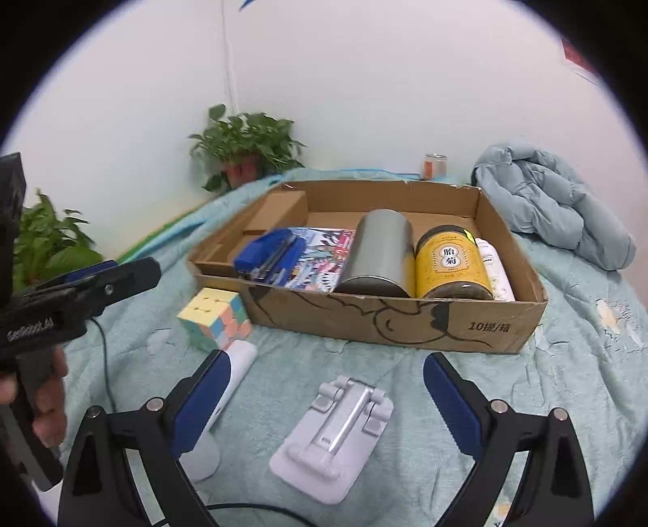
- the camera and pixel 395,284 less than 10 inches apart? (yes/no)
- Yes
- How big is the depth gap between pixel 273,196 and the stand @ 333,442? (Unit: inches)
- Around 13.1 inches
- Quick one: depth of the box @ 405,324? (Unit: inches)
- Around 9.1 inches
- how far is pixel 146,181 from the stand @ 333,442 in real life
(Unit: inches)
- Around 36.3 inches
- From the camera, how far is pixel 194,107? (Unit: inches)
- Around 28.6 inches
